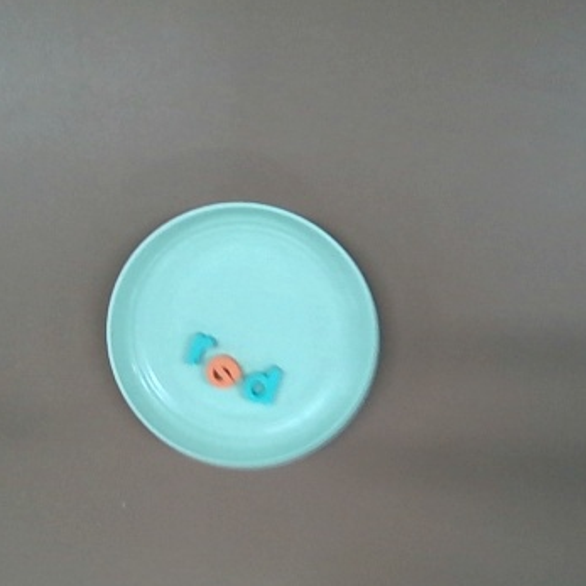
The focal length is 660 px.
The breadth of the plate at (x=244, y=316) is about 20 cm.
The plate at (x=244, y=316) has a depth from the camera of 49 cm.
